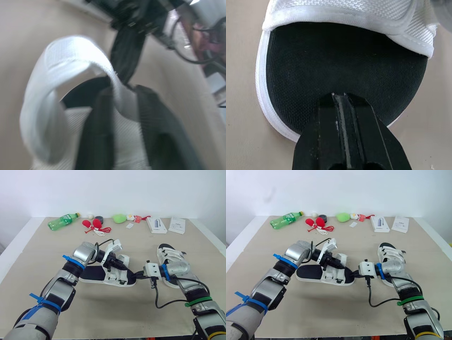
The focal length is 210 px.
Question: does the spot at pixel x=352, y=75 exceed 6 cm in distance from the camera
Write 1 for yes and 0 for no.
Answer: 1

Question: Determine whether the insole at x=332, y=57 is positioned farther from the camera than the spot at pixel x=372, y=138. Write 1 for yes and 0 for no.
Answer: 1

Question: What depth would a depth sensor at the camera report for the spot at pixel x=397, y=7? Reply in plain English.
Answer: Approximately 9.5 cm.

Question: I'd like the distance from the camera to the spot at pixel x=323, y=79. Reply in plain English.
Answer: Roughly 9.9 cm from the viewpoint.

Question: Given 20 cm, is the spot at pixel x=388, y=11 nearer the camera than that? Write 1 for yes and 0 for no.
Answer: 1

Question: The spot at pixel x=352, y=75 to the spot at pixel x=349, y=46, how far? Reply in plain English.
Answer: Approximately 1.5 cm.

